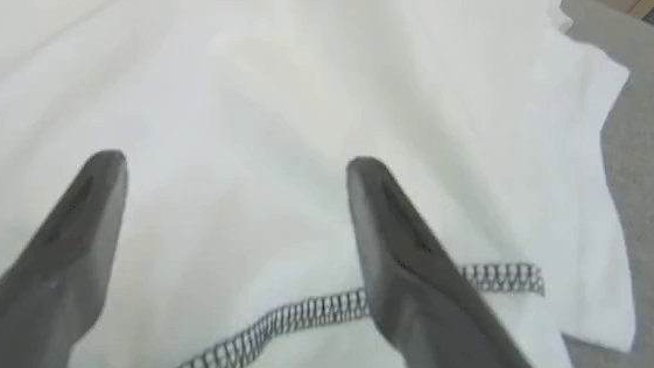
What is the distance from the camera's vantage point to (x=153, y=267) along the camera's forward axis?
0.145 meters

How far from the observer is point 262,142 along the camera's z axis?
16.4cm

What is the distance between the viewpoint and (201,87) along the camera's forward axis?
159mm

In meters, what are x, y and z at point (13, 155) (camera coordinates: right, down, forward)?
(-0.081, -0.007, 0.139)

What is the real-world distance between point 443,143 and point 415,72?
2.2 centimetres

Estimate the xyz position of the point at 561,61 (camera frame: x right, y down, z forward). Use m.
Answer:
(0.074, -0.040, 0.197)

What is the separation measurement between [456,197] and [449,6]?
0.204ft

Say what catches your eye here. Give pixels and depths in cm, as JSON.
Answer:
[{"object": "stitched hem", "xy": [286, 317], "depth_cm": 15.4}]

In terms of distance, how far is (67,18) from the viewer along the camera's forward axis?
0.162 meters

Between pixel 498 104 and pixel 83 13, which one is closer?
pixel 83 13

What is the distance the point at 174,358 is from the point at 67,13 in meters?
0.106

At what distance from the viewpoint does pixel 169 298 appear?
14.3 cm

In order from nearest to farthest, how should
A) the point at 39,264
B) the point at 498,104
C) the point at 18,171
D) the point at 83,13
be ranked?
1. the point at 39,264
2. the point at 18,171
3. the point at 83,13
4. the point at 498,104

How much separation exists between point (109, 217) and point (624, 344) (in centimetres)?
15.5

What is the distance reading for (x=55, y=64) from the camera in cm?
14.8

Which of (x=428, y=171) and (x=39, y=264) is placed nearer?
(x=39, y=264)

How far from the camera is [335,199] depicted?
0.166 m

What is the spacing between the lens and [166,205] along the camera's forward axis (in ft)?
0.493
